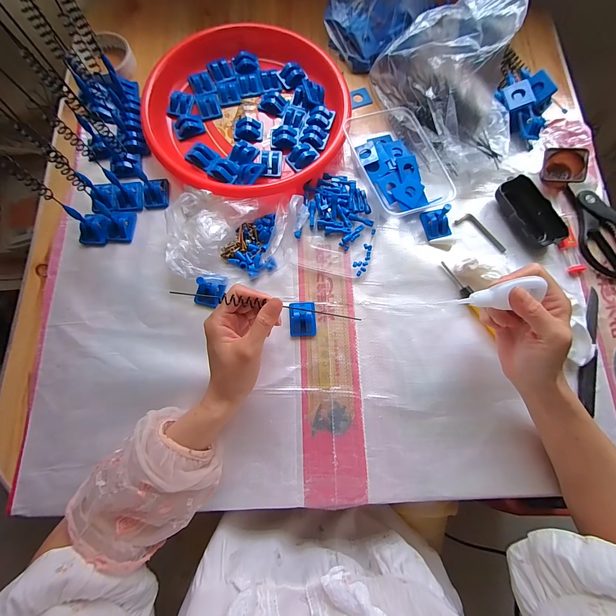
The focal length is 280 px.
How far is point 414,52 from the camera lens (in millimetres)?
383

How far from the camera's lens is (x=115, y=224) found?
38.2cm

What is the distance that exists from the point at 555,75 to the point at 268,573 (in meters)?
0.856

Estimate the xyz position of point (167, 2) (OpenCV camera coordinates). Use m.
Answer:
(-0.259, -0.562, 0.517)

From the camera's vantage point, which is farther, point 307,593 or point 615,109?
point 615,109

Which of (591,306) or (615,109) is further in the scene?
(615,109)

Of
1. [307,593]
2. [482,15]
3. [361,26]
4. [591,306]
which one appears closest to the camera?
[307,593]

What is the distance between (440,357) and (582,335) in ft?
0.586

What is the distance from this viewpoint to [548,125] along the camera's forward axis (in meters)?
0.455

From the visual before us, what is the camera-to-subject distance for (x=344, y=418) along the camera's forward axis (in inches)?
13.62

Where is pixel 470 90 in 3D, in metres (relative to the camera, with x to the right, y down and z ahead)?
(0.256, -0.343, 0.444)

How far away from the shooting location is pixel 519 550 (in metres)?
0.306

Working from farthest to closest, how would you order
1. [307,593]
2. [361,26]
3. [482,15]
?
[361,26] > [482,15] > [307,593]

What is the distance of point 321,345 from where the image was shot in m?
0.368

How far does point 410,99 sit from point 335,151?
14.3 centimetres

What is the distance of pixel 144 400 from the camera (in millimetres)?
344

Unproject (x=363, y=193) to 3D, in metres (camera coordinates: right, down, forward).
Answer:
(0.082, -0.168, 0.413)

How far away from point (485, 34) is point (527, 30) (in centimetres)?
28.5

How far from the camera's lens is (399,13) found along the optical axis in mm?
421

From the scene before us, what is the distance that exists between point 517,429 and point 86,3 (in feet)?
3.182

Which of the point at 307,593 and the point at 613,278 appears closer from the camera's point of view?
the point at 307,593

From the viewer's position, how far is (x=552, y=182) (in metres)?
0.432

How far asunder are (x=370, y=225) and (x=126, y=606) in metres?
0.506
